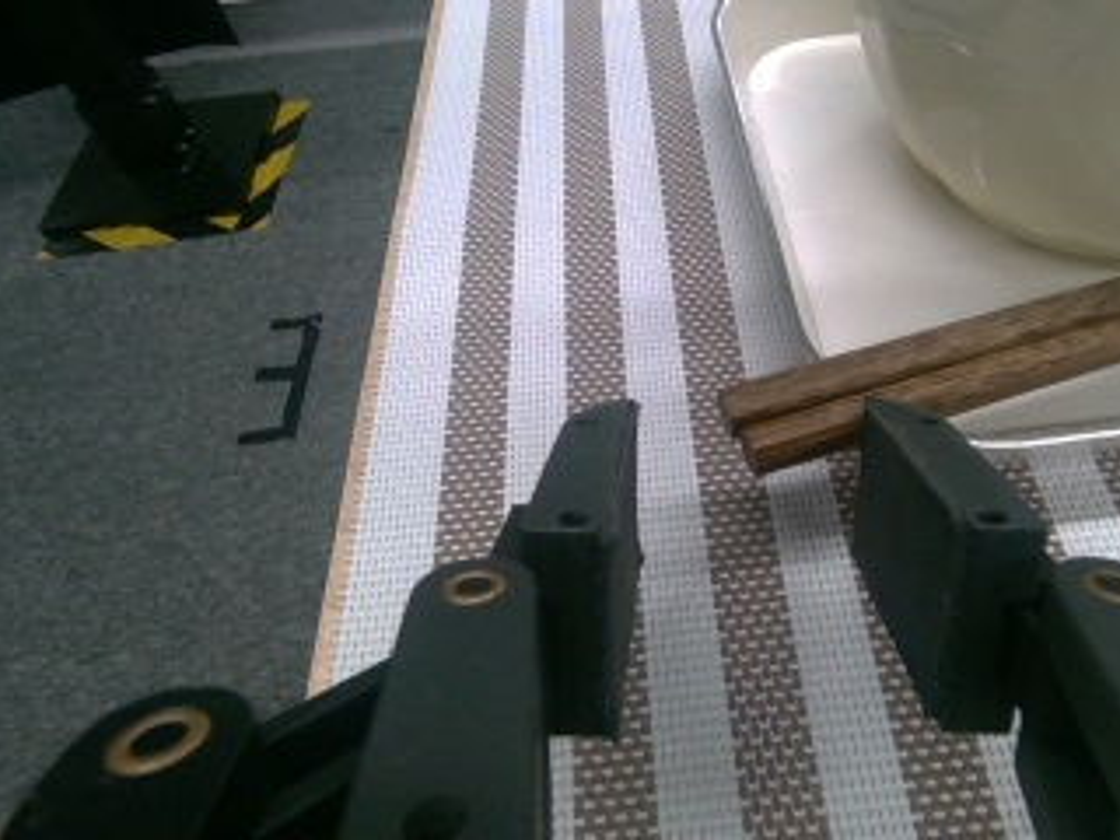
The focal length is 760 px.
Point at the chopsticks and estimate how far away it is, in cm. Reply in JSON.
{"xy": [1055, 334], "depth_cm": 10.3}
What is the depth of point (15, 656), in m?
0.757
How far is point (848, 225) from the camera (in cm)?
16.2
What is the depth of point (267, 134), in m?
1.236
